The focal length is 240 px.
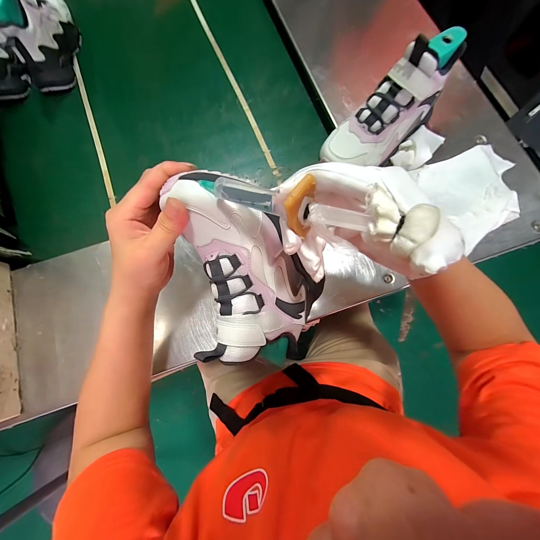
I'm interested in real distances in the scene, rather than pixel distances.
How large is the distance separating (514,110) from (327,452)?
1725mm

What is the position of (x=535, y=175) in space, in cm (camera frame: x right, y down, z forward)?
(45.6, -16.2, 41.0)

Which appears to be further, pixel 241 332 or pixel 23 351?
pixel 23 351

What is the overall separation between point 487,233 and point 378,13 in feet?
2.536

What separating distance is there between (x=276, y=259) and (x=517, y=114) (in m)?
1.635

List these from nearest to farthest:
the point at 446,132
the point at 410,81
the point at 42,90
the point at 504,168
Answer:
the point at 410,81 → the point at 504,168 → the point at 446,132 → the point at 42,90

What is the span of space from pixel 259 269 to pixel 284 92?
0.478 m

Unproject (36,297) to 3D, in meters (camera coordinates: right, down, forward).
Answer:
(-0.374, 0.045, 0.383)

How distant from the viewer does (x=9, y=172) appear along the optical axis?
47.4 centimetres

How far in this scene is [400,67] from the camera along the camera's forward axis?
0.317m

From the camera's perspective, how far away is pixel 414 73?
30.8 centimetres

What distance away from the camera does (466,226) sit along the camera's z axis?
0.377 meters

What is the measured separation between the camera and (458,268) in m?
0.210

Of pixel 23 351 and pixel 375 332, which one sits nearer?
pixel 23 351

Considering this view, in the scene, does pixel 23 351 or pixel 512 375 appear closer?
pixel 512 375

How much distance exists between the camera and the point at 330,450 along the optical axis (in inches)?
8.92

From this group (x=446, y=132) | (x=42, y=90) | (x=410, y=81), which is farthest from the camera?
(x=42, y=90)

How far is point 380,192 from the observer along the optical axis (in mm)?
140

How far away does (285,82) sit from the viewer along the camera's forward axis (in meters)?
0.530

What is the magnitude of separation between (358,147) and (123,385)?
1.455ft

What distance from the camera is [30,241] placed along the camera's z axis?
43.2 cm

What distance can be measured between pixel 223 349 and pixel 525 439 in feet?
0.823

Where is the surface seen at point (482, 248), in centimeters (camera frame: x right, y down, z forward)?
(34.0, -3.5, 38.2)
